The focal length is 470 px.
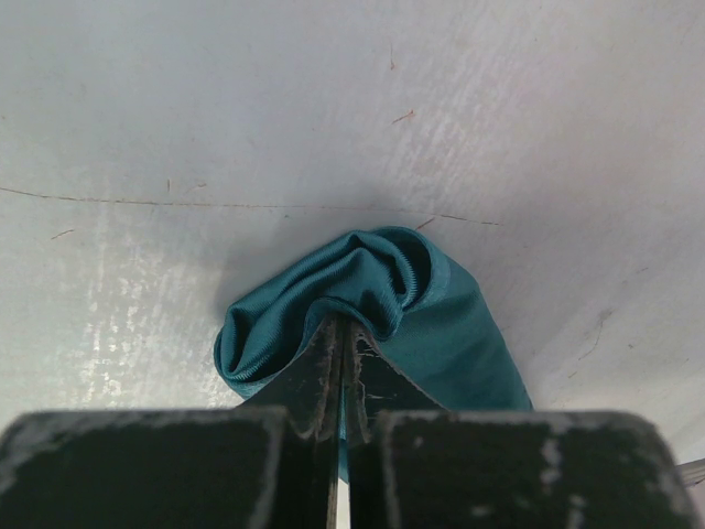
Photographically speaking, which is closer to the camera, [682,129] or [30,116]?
[30,116]

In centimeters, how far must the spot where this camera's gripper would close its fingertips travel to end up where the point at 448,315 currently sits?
4.1

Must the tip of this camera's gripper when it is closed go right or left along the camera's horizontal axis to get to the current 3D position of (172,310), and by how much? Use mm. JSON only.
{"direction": "left", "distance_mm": 48}

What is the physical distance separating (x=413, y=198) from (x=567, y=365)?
171 mm

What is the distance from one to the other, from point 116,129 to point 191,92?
0.055 ft

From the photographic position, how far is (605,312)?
227 mm

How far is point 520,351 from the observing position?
22.3 cm

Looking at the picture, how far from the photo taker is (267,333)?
0.449 feet

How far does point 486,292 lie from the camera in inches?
7.09

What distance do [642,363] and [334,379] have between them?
0.899ft

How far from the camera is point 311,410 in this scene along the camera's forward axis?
0.075 meters

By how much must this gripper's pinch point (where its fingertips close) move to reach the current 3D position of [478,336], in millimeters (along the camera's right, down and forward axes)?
(52, 10, 37)

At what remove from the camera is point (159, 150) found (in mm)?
101

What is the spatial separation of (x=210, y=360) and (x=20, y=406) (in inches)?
2.16

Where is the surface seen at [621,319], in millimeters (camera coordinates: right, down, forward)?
(136, 28, 239)

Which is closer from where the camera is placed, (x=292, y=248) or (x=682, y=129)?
(x=292, y=248)

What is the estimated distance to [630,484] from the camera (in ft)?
0.101

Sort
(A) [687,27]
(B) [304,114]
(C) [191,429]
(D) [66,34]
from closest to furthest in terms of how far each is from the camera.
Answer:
(C) [191,429]
(D) [66,34]
(B) [304,114]
(A) [687,27]

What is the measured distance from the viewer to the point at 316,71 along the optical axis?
0.101 metres

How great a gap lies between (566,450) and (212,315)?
0.120m

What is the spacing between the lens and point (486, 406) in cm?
21.7

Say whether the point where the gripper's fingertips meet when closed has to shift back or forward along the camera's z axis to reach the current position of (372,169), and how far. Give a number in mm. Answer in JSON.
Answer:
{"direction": "back", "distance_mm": 26}

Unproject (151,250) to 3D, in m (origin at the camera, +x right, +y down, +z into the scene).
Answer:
(-0.050, -0.003, 0.117)

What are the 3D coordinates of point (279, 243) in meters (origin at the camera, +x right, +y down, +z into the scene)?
(-0.020, -0.006, 0.129)

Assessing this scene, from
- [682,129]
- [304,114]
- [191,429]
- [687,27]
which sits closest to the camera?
[191,429]

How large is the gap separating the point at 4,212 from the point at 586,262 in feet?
0.627

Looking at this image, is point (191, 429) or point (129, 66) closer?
point (191, 429)
